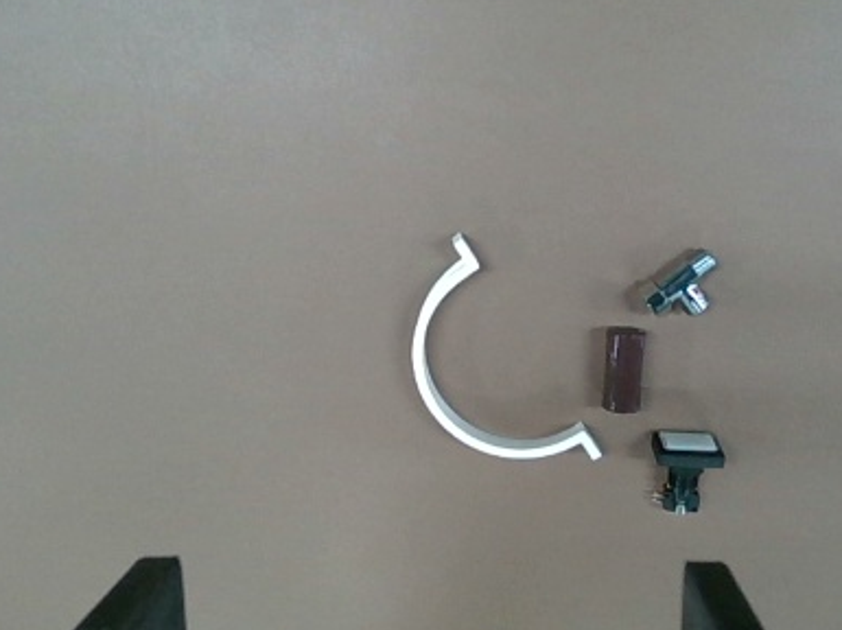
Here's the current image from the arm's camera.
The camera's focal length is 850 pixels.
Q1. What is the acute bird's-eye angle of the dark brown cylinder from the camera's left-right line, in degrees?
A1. 89°

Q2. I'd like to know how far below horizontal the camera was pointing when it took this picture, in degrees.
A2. 77°

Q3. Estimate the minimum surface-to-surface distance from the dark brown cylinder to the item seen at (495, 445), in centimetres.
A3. 2.1 cm

